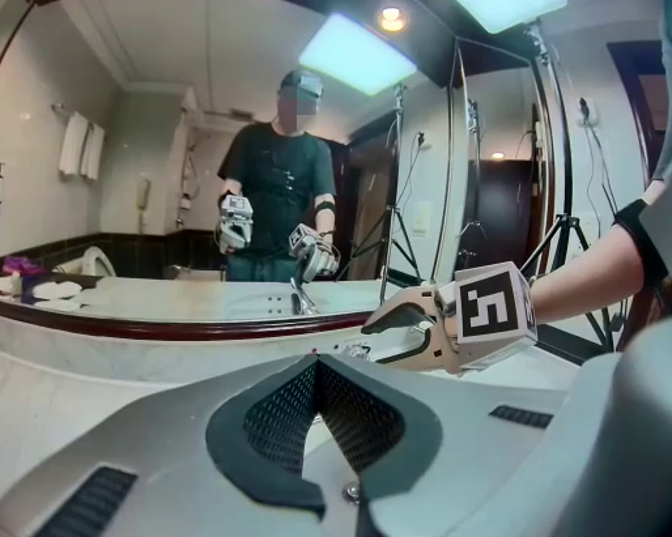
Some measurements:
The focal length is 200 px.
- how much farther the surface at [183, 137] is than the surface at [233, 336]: 90.4 centimetres
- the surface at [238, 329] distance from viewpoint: 30.2 centimetres
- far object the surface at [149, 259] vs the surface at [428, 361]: the surface at [149, 259]
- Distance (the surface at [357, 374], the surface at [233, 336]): 28.2 centimetres
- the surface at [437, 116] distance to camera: 85.7 centimetres
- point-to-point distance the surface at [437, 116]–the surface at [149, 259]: 225.7 centimetres
